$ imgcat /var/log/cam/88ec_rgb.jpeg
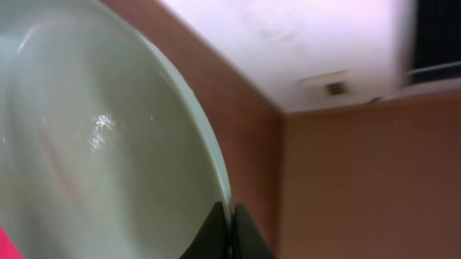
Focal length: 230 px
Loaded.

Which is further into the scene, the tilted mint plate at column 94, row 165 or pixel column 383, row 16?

pixel column 383, row 16

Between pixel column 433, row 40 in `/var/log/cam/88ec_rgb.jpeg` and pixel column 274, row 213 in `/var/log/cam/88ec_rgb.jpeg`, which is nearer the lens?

pixel column 433, row 40 in `/var/log/cam/88ec_rgb.jpeg`

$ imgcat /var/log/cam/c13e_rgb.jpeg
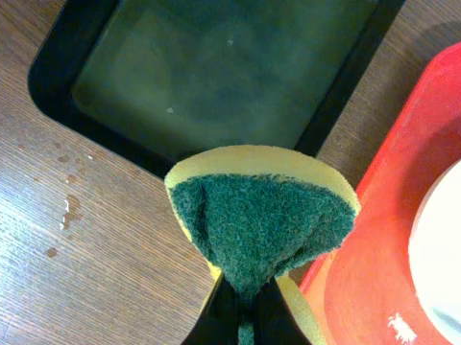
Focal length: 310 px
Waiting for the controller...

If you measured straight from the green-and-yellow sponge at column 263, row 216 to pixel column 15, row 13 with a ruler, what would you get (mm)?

about 270 millimeters

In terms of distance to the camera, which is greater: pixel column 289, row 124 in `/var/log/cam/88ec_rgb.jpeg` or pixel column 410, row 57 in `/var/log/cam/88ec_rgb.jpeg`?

pixel column 289, row 124 in `/var/log/cam/88ec_rgb.jpeg`

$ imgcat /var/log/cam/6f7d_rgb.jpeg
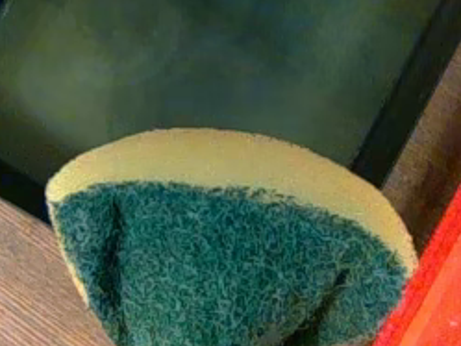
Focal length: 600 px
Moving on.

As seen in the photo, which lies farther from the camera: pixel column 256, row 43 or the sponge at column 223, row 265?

pixel column 256, row 43

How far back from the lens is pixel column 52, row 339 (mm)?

about 258 millimeters

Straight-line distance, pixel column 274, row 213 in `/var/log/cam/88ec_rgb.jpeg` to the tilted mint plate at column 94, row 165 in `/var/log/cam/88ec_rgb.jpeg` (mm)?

about 742 millimeters

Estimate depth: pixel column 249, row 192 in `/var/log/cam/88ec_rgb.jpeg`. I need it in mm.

about 672 millimeters

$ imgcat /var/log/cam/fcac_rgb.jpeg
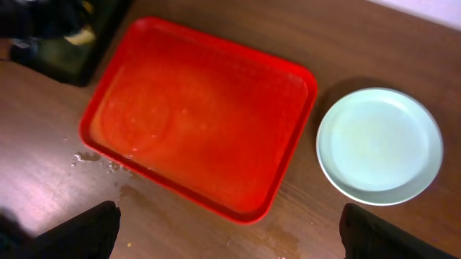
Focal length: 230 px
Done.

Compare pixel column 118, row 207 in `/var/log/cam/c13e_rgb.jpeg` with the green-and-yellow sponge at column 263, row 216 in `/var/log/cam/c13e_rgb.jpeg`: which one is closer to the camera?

the green-and-yellow sponge at column 263, row 216 in `/var/log/cam/c13e_rgb.jpeg`

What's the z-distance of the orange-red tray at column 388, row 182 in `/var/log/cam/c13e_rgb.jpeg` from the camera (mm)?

about 251 millimeters

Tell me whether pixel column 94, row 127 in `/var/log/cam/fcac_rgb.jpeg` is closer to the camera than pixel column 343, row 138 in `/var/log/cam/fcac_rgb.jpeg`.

no

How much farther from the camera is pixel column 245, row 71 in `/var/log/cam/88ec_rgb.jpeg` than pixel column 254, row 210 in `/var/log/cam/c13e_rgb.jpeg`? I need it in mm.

586 millimeters

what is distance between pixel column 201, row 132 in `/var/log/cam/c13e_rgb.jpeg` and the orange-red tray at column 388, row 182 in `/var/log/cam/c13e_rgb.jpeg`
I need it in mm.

about 158 millimeters

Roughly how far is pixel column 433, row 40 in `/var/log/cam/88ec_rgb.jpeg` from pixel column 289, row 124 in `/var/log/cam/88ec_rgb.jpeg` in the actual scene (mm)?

about 505 millimeters

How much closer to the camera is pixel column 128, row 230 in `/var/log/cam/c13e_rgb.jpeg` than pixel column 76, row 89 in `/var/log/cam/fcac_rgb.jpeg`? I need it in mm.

256 millimeters

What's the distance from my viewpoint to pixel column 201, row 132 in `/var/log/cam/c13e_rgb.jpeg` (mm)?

about 248 millimeters

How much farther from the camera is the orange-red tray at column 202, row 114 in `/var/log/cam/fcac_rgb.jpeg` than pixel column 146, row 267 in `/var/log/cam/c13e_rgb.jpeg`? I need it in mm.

201 millimeters

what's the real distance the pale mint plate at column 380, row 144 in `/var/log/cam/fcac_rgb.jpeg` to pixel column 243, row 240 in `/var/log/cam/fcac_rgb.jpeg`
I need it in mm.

about 287 millimeters

